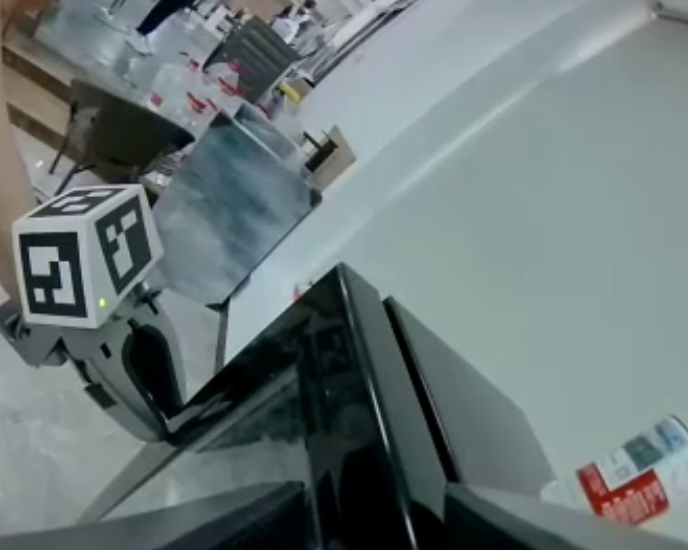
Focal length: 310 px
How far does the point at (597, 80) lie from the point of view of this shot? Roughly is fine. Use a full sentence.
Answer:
From where the picture was taken, the point at (597, 80) is about 91 centimeters away.
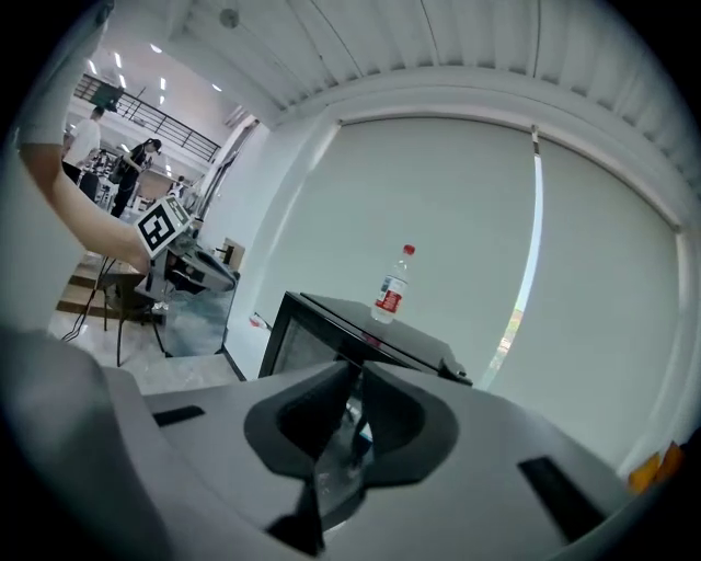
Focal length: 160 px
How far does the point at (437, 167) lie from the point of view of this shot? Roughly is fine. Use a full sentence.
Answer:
From where the picture was taken, the point at (437, 167) is about 86 centimeters away.
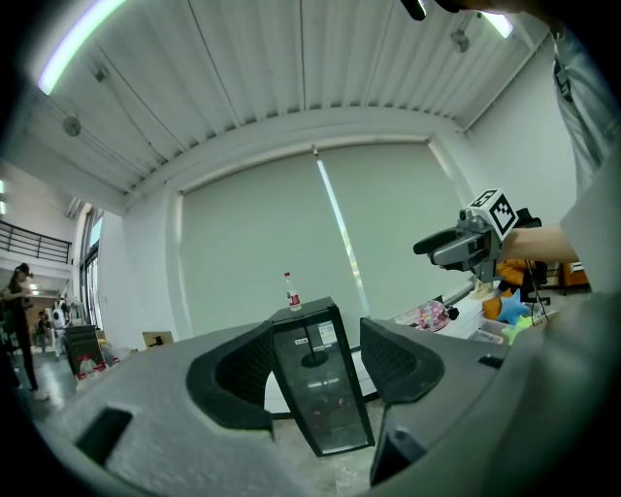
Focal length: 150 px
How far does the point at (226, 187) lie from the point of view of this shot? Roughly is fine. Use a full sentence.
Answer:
From where the picture was taken, the point at (226, 187) is about 144 centimeters away.
